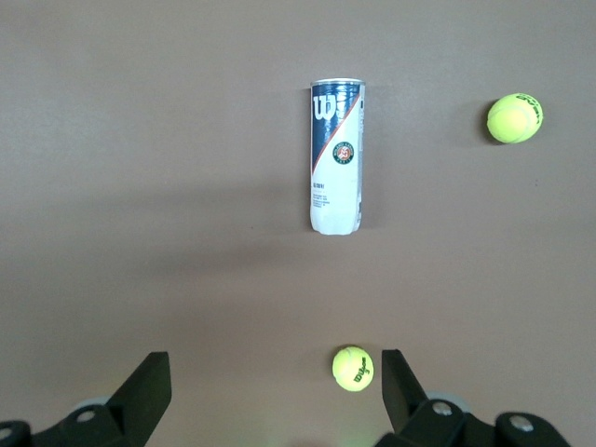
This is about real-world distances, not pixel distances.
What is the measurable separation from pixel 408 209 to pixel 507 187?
15.3 centimetres

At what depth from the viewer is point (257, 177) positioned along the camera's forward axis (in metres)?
0.563

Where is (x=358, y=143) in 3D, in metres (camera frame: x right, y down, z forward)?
(0.079, -0.111, 0.493)

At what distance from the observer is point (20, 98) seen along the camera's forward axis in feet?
1.789

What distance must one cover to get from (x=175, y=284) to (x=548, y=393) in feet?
2.238

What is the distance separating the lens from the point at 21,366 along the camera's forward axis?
66.2cm

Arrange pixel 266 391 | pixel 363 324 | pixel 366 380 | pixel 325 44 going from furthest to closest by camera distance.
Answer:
1. pixel 266 391
2. pixel 363 324
3. pixel 366 380
4. pixel 325 44

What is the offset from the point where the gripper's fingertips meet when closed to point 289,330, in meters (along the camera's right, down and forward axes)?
(-0.009, 0.122, 0.460)

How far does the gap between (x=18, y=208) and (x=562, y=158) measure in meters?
0.863

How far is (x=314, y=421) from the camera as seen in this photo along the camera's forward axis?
66.8 centimetres

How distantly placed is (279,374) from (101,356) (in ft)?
1.069

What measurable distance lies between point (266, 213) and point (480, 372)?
46.7 cm

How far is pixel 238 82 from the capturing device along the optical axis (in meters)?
0.529

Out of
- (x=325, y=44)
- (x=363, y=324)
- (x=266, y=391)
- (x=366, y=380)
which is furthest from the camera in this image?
(x=266, y=391)

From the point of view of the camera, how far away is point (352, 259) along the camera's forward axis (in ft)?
1.932

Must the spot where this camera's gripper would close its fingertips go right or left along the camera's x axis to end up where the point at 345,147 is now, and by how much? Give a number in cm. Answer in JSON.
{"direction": "right", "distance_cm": 7.2}

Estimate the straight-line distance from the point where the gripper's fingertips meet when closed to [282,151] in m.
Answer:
0.425

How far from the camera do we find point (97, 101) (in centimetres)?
54.3

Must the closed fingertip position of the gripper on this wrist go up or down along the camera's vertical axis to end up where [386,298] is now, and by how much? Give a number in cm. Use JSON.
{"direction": "down", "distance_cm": 6.3}

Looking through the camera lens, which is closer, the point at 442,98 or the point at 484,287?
the point at 442,98

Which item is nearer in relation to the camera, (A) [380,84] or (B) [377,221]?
(A) [380,84]

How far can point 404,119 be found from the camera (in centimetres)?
53.4

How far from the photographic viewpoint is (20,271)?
0.616 m

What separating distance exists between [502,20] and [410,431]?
0.581 m

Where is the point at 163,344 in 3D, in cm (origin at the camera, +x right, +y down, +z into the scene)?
(-24.4, 21.3, 64.0)

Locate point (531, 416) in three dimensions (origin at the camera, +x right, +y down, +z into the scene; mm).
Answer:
(62, 51, 95)
